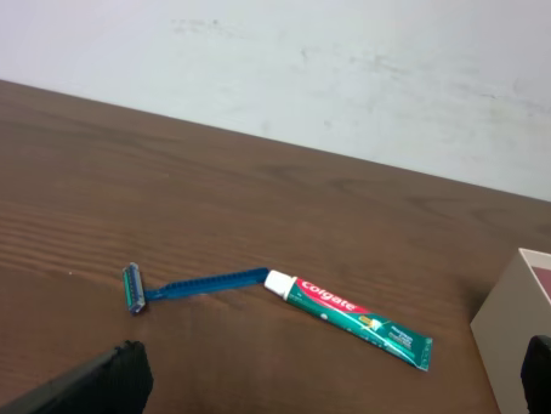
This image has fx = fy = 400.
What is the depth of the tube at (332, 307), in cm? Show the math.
Actual size ≈ 14.6 cm
Edges: (268, 275), (430, 356)
Size in pixels = √((430 - 268)² + (356 - 275)²) = 181 px
Depth = focal length · actual size / size in pixels = 400 · 14.6 / 181 = 32.3 cm
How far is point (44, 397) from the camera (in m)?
0.07
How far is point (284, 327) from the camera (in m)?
0.31
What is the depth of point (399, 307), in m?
0.36
